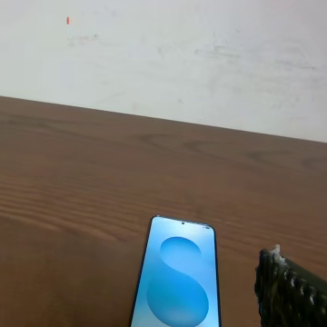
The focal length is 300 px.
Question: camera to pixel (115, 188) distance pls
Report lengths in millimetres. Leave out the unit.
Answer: 397

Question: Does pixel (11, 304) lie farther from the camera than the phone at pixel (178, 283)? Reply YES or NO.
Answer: NO

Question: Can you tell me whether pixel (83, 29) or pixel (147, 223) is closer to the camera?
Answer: pixel (147, 223)

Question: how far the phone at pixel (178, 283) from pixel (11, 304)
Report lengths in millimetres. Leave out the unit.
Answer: 150

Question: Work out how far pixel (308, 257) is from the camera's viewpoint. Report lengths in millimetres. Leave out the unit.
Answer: 350

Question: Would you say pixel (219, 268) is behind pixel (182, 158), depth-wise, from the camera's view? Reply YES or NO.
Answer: NO

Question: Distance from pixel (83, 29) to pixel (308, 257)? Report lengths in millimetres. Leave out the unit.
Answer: 505

